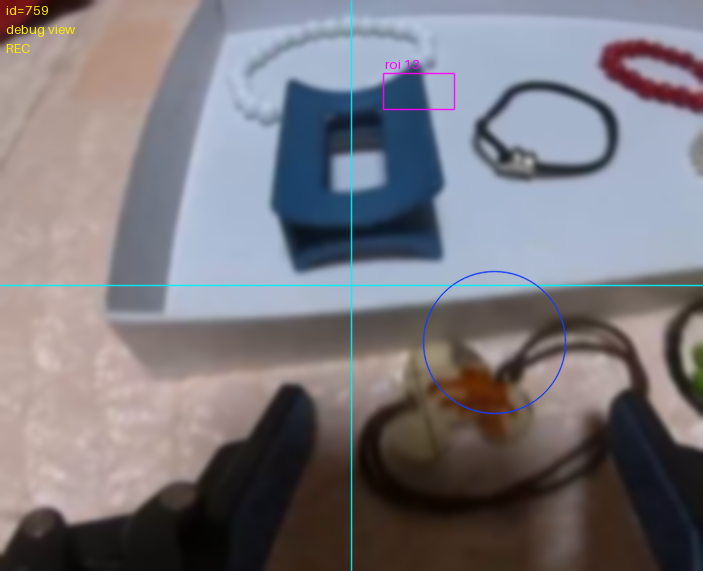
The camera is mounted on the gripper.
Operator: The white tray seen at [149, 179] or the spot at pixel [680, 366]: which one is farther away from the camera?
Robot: The white tray seen at [149, 179]
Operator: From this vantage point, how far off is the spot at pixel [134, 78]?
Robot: 238 mm
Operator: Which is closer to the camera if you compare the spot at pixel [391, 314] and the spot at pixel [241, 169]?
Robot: The spot at pixel [391, 314]
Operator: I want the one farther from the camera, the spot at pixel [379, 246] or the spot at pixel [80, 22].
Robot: The spot at pixel [80, 22]
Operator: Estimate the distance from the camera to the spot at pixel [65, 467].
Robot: 128 mm
